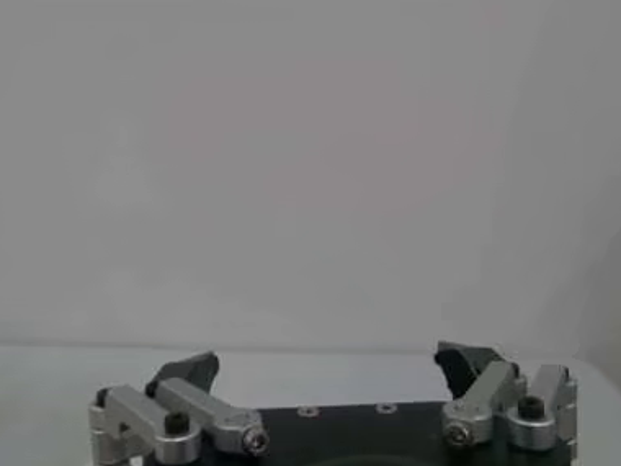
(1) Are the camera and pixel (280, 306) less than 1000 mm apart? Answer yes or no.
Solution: yes
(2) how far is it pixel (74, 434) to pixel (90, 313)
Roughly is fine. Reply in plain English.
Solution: The direct distance between pixel (74, 434) and pixel (90, 313) works out to 199 mm.
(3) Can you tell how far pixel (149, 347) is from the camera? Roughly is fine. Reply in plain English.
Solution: In this image, the depth of pixel (149, 347) is roughly 625 mm.
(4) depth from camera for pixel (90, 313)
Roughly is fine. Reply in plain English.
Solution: Judging by eye, pixel (90, 313) is 620 mm from the camera.
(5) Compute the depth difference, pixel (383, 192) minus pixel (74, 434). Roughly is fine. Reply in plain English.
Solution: Behind pixel (74, 434), at a greater camera distance, sits pixel (383, 192), by 108 mm.
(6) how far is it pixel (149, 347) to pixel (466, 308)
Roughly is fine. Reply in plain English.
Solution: A straight line from pixel (149, 347) to pixel (466, 308) would be 361 mm long.
